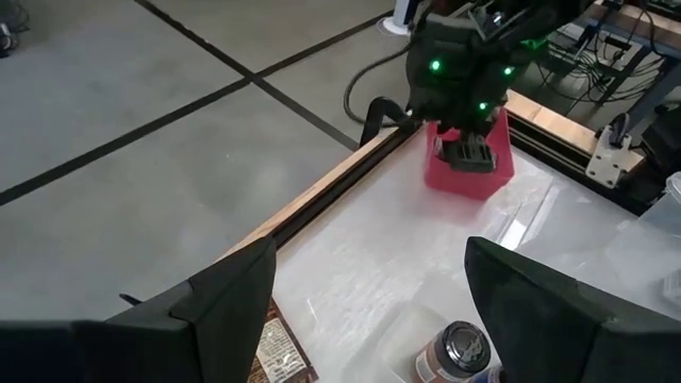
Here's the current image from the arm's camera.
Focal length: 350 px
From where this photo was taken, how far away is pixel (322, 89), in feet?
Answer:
7.0
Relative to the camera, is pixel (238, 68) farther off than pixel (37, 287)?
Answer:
Yes.
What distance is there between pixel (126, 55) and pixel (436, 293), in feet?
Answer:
7.9
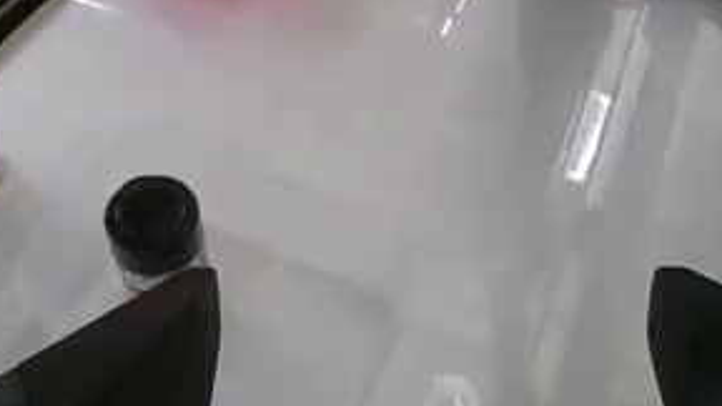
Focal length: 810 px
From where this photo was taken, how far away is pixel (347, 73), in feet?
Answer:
2.0
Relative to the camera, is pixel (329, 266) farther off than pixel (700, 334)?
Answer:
Yes.
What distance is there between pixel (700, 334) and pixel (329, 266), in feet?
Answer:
1.4
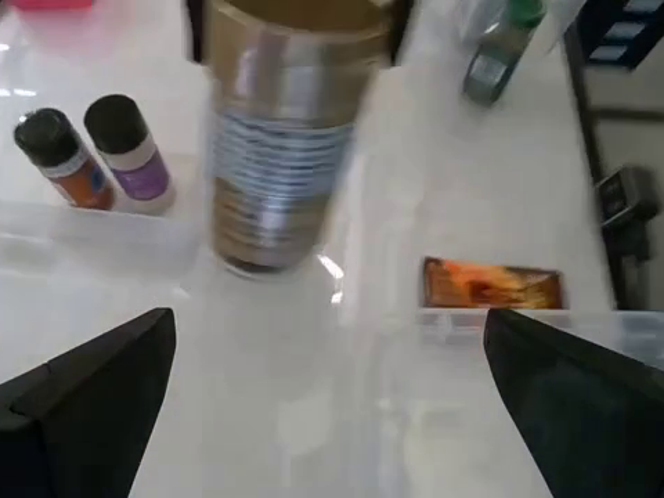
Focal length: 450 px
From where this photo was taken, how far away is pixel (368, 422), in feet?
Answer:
1.2
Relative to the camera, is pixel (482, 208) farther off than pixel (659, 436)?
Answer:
Yes.
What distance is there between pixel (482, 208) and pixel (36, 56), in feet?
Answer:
1.8
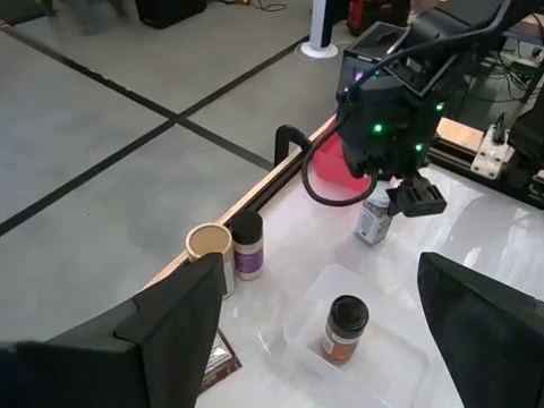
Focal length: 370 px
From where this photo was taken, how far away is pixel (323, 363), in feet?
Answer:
1.6
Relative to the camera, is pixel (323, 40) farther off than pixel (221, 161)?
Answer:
Yes.
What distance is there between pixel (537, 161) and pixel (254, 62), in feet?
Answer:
8.2
